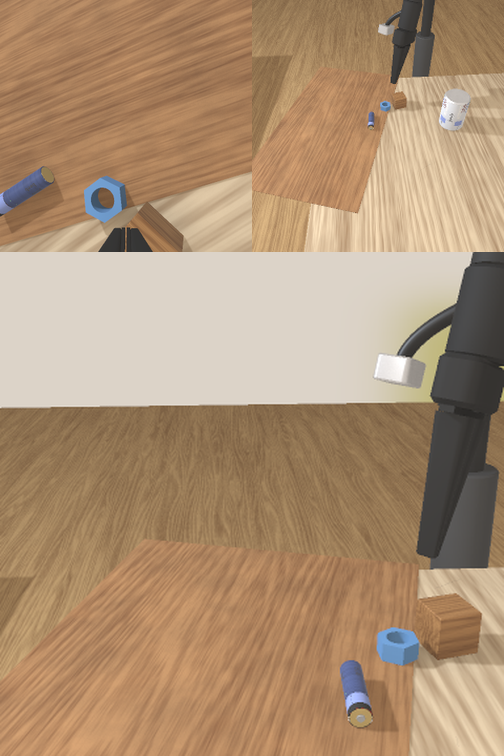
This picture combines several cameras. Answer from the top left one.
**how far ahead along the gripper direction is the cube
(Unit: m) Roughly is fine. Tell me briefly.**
Around 0.04 m forward.

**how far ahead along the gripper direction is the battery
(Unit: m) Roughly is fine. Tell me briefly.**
Around 0.09 m forward.

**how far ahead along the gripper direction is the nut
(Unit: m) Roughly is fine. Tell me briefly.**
Around 0.08 m forward.

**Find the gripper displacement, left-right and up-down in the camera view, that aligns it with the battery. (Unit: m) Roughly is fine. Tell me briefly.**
Just 0.10 m to the left and 0.00 m up.

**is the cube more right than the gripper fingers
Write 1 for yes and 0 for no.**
1

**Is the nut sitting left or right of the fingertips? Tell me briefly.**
Left, no doubt.

